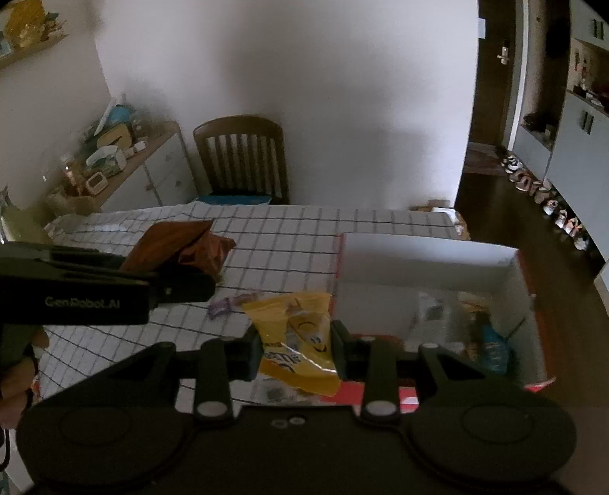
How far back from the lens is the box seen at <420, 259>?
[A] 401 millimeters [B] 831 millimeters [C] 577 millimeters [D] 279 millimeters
A
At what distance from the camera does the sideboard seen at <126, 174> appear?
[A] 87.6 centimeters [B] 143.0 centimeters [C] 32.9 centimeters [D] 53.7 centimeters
A
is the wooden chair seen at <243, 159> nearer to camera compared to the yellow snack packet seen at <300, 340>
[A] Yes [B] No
B
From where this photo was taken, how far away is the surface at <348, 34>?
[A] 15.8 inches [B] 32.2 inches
B
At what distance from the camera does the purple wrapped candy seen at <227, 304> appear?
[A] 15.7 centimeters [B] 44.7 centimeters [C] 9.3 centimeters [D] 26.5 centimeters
B
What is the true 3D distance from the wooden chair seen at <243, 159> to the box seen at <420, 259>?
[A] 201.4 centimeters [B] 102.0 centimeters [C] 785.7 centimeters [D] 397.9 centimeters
B
